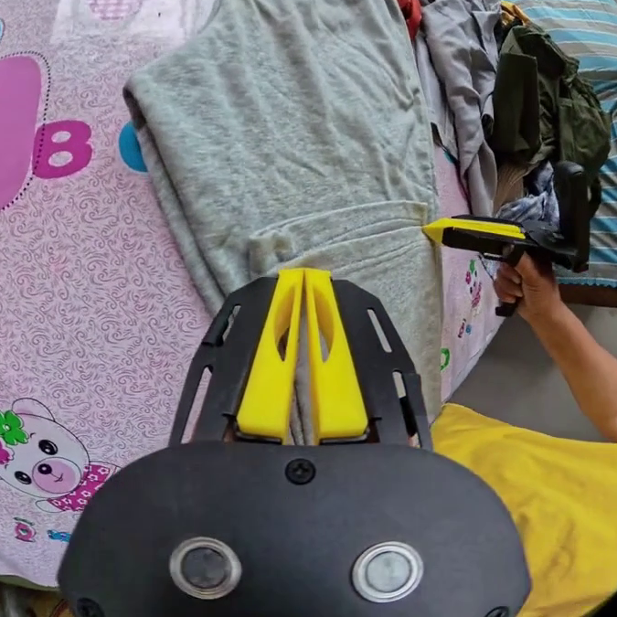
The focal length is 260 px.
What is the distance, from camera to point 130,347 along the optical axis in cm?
17.2

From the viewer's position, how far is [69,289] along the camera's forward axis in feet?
0.458

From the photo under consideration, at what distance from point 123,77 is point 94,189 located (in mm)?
102

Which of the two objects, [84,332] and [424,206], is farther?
[424,206]

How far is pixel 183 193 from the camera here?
15.2 cm

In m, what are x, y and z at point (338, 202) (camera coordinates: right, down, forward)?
(0.033, -0.111, 0.257)

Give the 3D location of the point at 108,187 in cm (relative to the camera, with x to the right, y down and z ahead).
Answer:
(-14.9, -8.6, 14.1)

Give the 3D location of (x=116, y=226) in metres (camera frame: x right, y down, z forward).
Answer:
(-0.142, -0.058, 0.151)

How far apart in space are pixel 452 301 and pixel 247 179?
1.600 feet

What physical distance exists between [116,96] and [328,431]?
25.9 cm

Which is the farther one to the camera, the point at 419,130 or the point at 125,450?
the point at 419,130

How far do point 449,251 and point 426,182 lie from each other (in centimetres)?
16.4

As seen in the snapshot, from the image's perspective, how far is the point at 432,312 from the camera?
1.327 ft

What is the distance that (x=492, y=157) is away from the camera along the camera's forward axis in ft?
1.527

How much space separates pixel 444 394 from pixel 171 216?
0.619m

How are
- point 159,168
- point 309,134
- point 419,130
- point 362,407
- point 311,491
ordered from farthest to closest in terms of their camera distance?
point 419,130 > point 309,134 > point 159,168 > point 362,407 > point 311,491

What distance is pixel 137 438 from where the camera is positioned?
18.4 cm

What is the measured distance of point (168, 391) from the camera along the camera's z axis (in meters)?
0.192

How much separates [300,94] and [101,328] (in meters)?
0.284

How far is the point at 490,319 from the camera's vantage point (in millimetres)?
771

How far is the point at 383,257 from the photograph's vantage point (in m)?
0.299

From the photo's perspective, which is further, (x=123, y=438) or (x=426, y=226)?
(x=426, y=226)

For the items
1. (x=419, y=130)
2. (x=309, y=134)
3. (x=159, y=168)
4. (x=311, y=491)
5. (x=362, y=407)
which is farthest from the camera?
(x=419, y=130)
